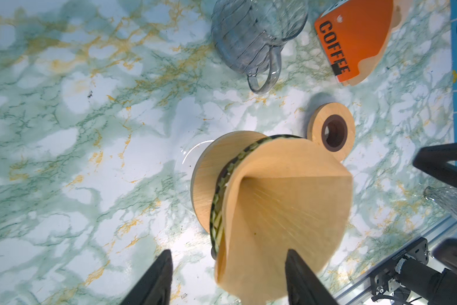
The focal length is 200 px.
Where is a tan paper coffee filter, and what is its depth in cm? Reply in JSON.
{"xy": [285, 202], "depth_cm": 16.3}
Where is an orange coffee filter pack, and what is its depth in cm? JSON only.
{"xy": [357, 29], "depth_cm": 29.0}
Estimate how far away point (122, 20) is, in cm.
24.2
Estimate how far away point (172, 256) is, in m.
0.288
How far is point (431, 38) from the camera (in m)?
0.460
